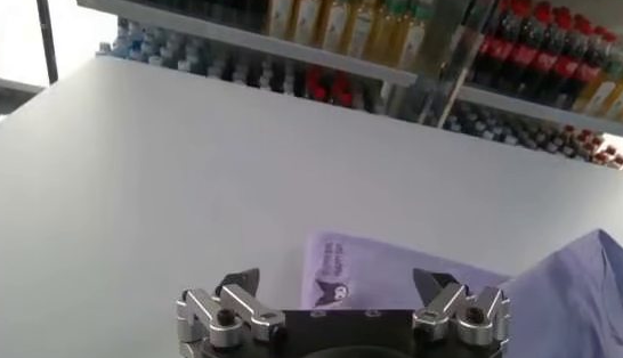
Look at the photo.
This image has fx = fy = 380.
Is the distance from the camera to the surface at (511, 41) smaller than the distance from the camera to the surface at (354, 92)? Format: JSON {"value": true}
Is the distance from the camera to the surface at (509, 204) smaller than the distance from the camera to the surface at (11, 171)? Format: JSON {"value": false}
Is the distance from the camera to the surface at (280, 0) smaller than the distance from the camera to the surface at (160, 233)? Format: JSON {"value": false}
what is distance of the surface at (99, 64) to the camera
Answer in millimetres. Format: JSON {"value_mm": 461}
